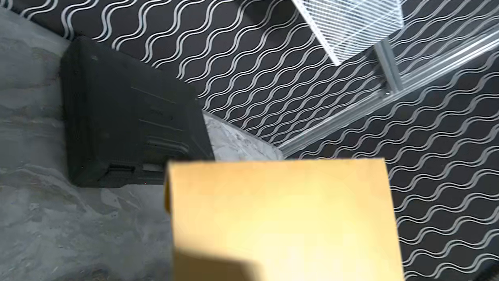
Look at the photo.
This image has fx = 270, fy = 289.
How far is the black case at (134, 121) from where the picture was taken (centimetres)?

36.4 cm from the camera.

is the black case at (134, 121) thinner than 9 cm across

no

